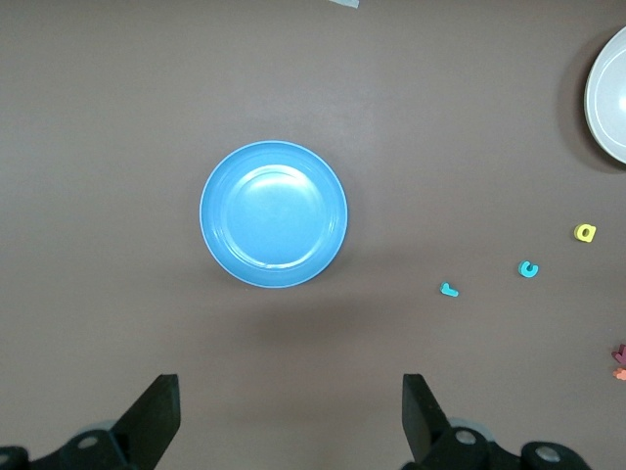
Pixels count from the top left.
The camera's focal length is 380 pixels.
Point (248,118) to point (222,397), how far? Answer in cm.
Roughly 40.6 centimeters in a straight line.
Estimate how far point (588,89) lies from point (472,193) in the physical scene. Answer in cm.
I'd say 19.7 centimeters.
What is the distance between the camera and point (248,118)? Answer in cm.
Estimated at 51.2 centimeters.
Depth estimate for point (21,58), please. Answer in cm.
The camera is 49.3 centimeters from point (21,58).
Does the gap between the lens and point (332,194) exceed 23 centimeters?
Yes
What is the distance between the camera and point (588,89)? Answer in cm.
That's 50.0 centimeters.
Report the depth value at point (81,265). Answer in cm.
Looks like 53.4 centimeters.
